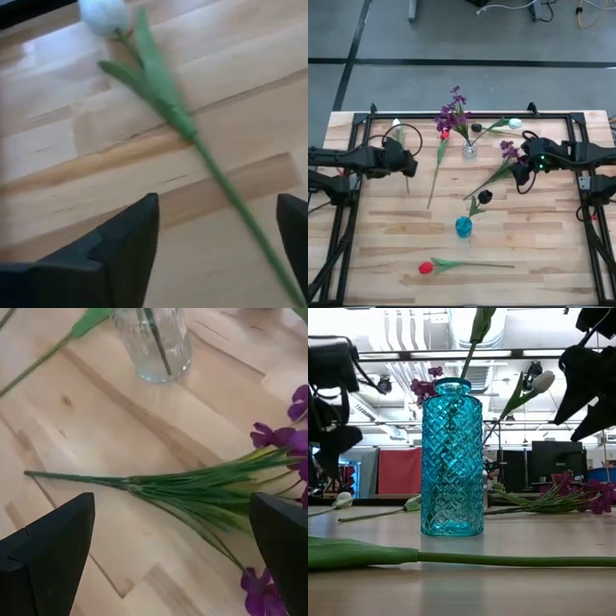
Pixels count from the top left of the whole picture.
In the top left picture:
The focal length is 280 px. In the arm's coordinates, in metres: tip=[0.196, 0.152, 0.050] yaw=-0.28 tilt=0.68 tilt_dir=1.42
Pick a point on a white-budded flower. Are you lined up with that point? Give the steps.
White-budded flower: pixel (166, 102)
Spot straight below the gripper: (222, 220)
Error right in the picture ≈ -0.034 m
Error up in the picture ≈ 0.076 m
Picture right, in the arm's axes = (cos(yaw), sin(yaw)) = (cos(-0.28), sin(-0.28)) = (0.961, -0.276)
Picture up, in the arm's axes = (-sin(yaw), cos(yaw)) = (0.276, 0.961)
Move = error right · picture right + error up · picture up = -0.034 · (0.961, -0.276) + 0.076 · (0.276, 0.961) = (-0.012, 0.082) m
Target = tip + move = (0.196, 0.152) + (-0.012, 0.082) = (0.184, 0.234) m
Distance to move = √((-0.012)² + 0.082²) = 0.083 m
Lined up (within 0.02 m)? 0.083 ≥ 0.02, so no
